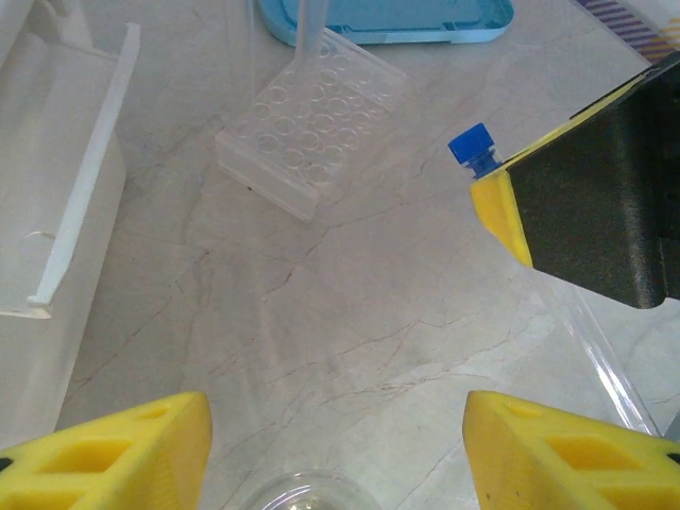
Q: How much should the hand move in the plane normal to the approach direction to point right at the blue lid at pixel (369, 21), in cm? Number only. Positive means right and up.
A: [+3.2, +9.9]
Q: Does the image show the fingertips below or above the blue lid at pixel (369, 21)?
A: below
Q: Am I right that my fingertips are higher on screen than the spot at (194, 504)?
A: yes
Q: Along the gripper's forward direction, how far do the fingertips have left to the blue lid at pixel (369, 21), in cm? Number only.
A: 35.9
